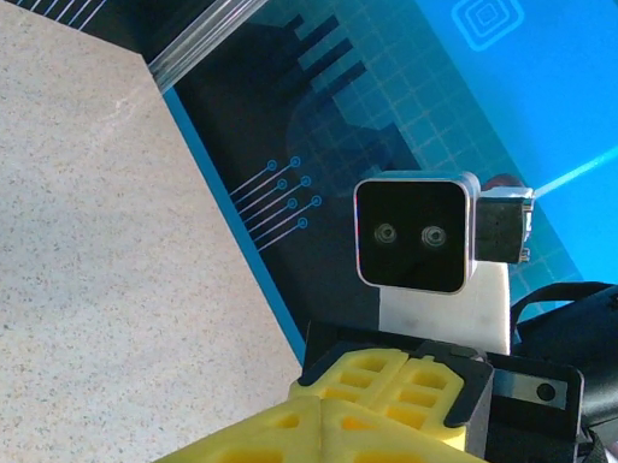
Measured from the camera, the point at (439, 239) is 16.5 cm away.
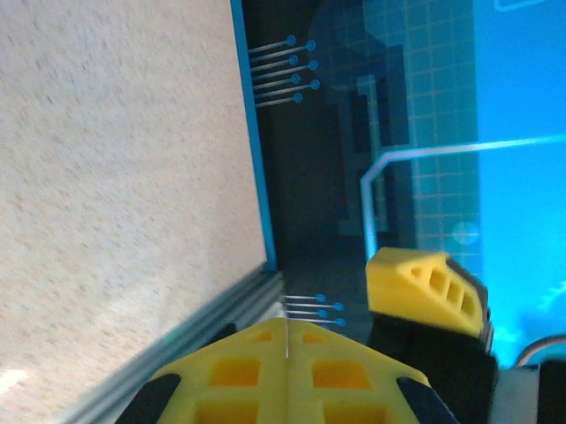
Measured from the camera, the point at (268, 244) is 75.9 cm away.
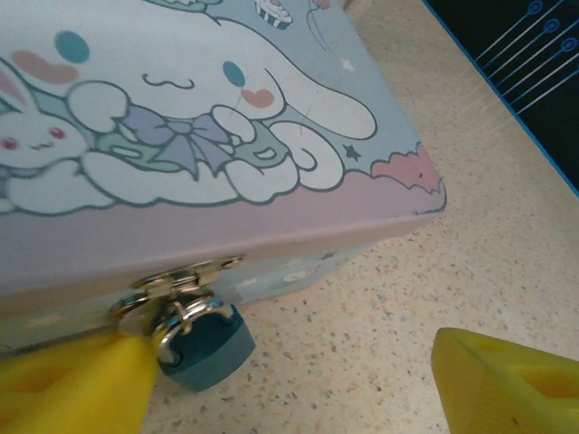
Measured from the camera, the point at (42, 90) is 5.8 cm away.
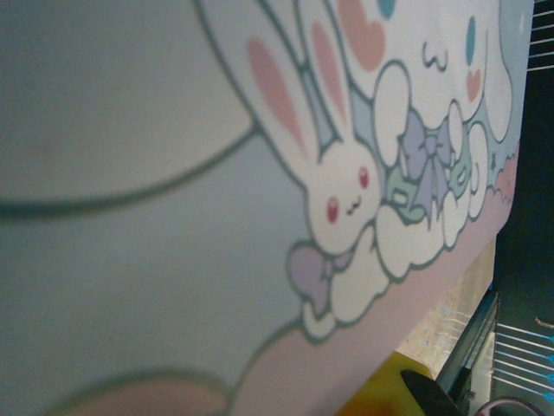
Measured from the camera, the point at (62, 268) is 2.6 cm away.
